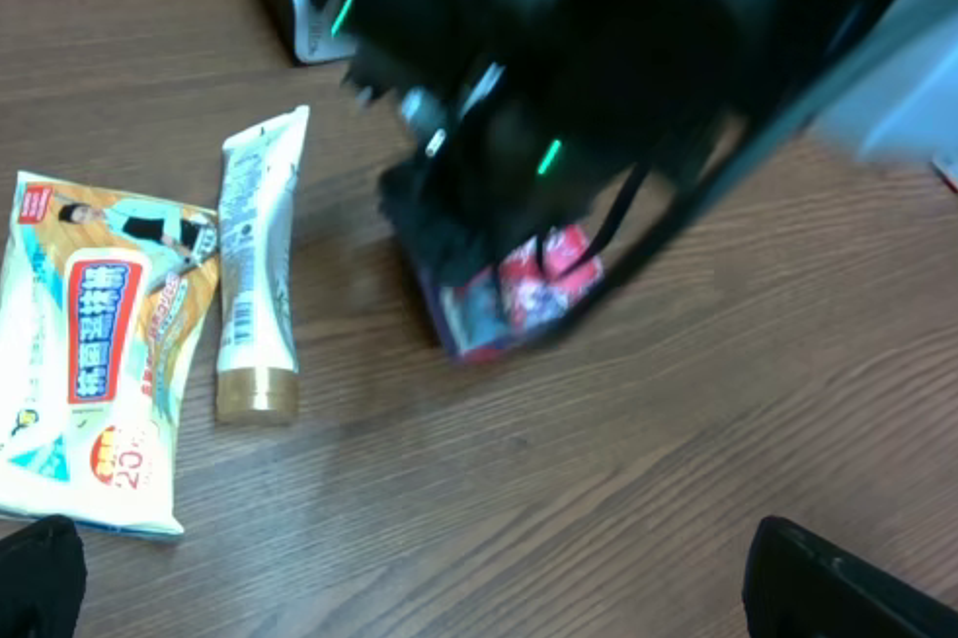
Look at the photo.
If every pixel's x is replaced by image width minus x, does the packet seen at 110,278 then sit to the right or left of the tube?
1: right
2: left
1
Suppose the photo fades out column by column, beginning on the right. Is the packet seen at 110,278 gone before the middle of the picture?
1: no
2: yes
1
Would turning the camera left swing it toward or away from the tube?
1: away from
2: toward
2
